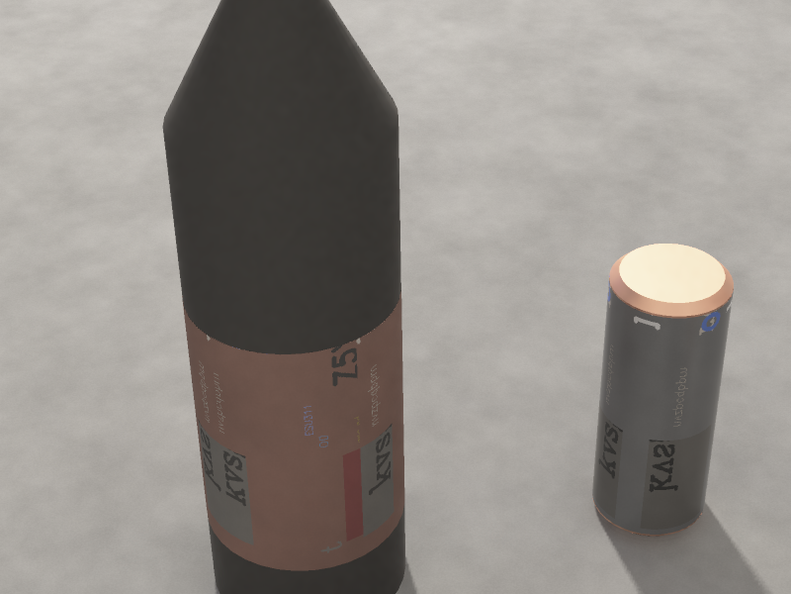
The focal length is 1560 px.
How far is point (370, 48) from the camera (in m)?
1.146
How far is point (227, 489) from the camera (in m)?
0.647
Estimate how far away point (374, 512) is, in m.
0.657
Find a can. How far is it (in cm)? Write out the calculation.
Pixel: (659, 387)
Opposite edges: (651, 534), (674, 243)
Apparent size = sqrt((674 - 651)^2 + (534 - 243)^2) = 292 px
True size ≈ 13.8 cm
Depth = focal length * true size / apparent size = 1560 * 13.8 / 292 = 73.7 cm
